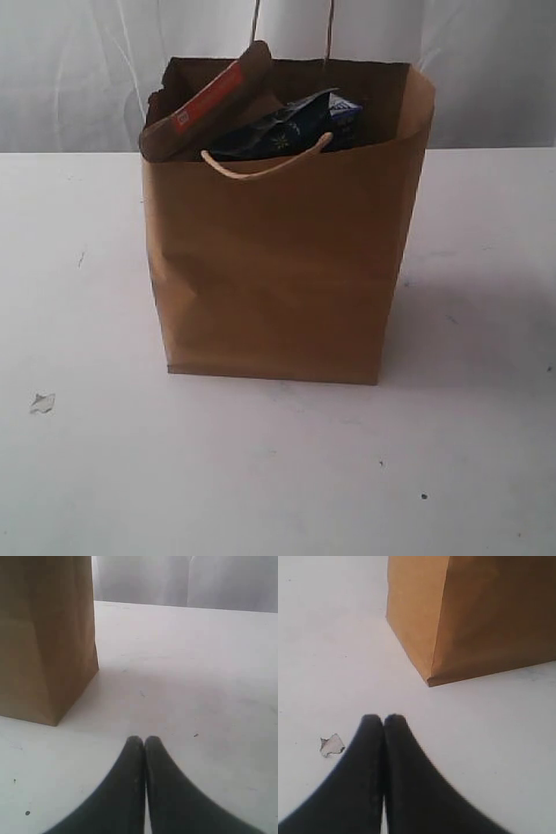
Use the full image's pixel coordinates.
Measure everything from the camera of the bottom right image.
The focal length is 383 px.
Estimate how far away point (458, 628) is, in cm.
35.2
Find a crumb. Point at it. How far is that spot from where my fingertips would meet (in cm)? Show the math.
Where the fingertips would meet: at (382, 742), depth ~ 12.0 cm
Crumb: at (331, 744), depth ~ 33.3 cm
Forward = object depth - fingertip depth = 33.3 - 12.0 = 21.3 cm
Right of the fingertips ~ -4.1 cm
Down from the fingertips ~ 5.8 cm
Straight-line distance = sqrt(forward**2 + right**2 + down**2) = sqrt(21.3**2 + (-4.1)**2 + 5.8**2) = 22.5 cm
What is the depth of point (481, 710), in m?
0.370
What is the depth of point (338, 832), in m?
0.062
